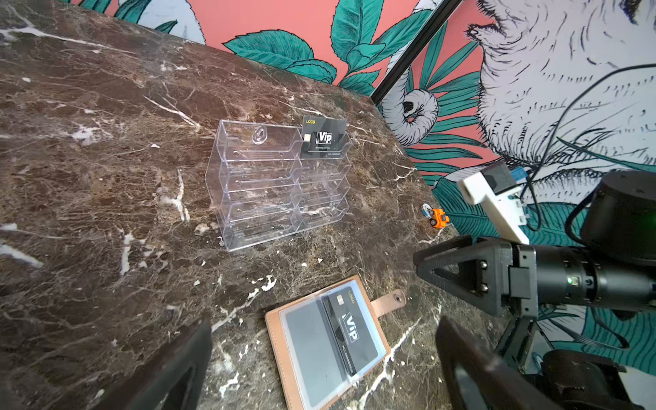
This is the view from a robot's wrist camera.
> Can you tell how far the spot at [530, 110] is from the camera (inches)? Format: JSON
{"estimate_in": 21.9}
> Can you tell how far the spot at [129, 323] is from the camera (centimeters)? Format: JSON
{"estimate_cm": 19.9}
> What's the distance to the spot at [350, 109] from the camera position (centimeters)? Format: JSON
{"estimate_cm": 66.4}
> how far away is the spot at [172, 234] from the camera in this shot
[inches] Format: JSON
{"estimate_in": 10.0}
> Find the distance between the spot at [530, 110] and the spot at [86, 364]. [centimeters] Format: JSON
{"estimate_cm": 84.6}
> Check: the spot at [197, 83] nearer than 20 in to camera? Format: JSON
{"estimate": true}
